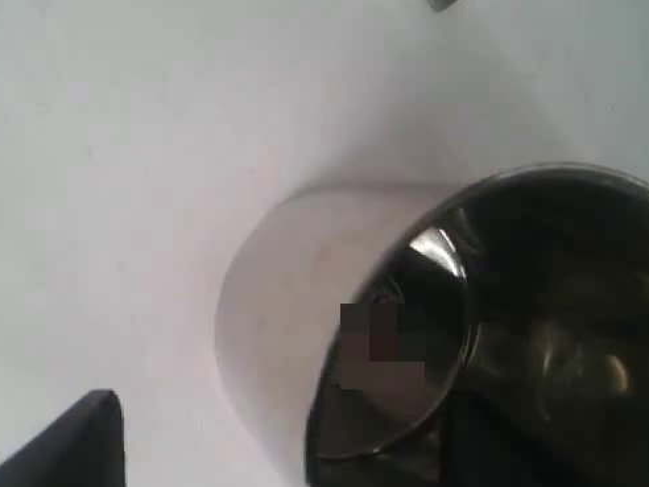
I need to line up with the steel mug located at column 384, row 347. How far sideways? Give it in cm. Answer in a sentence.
The side-to-side move that centers the gripper on the steel mug located at column 384, row 347 is 2.8 cm to the right.
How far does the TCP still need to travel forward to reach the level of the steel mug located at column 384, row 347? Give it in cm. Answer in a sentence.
For the fingertips to be even with the steel mug located at column 384, row 347, the arm must advance 6.0 cm.
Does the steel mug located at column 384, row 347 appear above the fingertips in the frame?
Yes.
